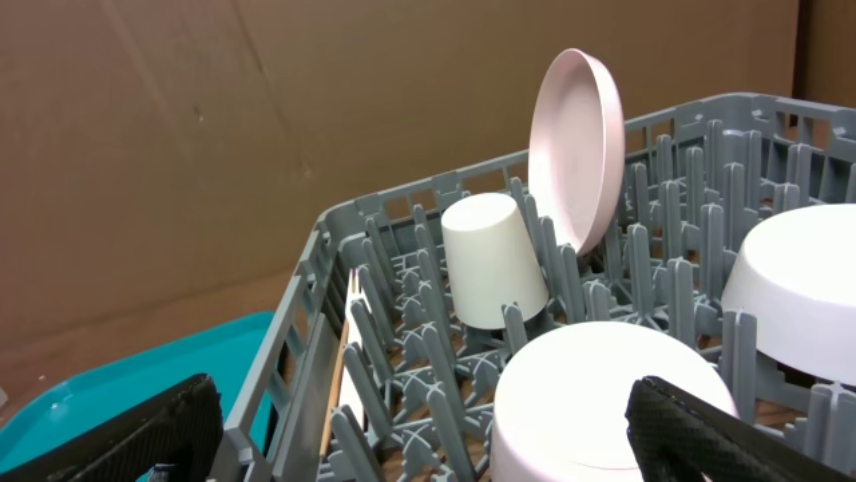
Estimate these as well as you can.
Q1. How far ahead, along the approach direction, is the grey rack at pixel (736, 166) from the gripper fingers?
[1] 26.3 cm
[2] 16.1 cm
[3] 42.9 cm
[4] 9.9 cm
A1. [1] 26.3 cm

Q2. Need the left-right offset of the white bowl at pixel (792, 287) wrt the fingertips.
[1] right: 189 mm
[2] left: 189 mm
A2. [1] right: 189 mm

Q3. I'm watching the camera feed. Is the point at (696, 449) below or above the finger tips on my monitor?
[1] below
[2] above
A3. [1] below

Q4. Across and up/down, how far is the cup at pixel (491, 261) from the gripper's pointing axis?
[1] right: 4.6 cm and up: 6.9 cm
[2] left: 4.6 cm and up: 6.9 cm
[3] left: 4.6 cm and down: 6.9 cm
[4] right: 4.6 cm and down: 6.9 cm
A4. [4] right: 4.6 cm and down: 6.9 cm

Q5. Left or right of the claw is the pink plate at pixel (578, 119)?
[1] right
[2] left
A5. [1] right

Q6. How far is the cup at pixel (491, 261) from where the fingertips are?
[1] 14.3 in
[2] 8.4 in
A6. [2] 8.4 in

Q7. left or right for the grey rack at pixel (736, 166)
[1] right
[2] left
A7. [1] right

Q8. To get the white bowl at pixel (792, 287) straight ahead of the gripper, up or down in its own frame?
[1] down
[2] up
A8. [1] down

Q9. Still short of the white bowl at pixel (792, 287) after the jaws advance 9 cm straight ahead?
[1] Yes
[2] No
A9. [1] Yes

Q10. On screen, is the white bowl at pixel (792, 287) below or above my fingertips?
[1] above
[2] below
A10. [1] above

